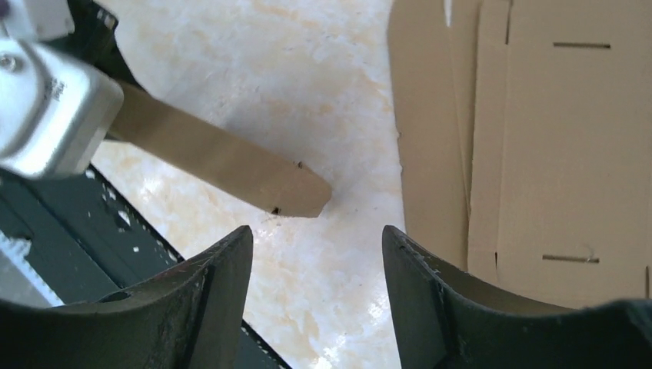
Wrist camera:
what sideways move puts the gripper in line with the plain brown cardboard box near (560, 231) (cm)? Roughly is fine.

right 22 cm

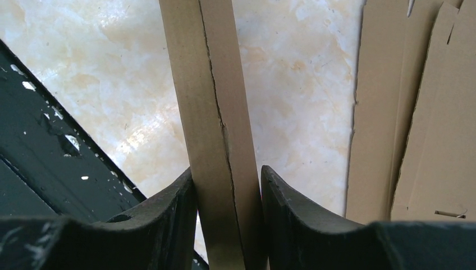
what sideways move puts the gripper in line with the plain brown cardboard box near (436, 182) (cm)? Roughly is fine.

right 25 cm

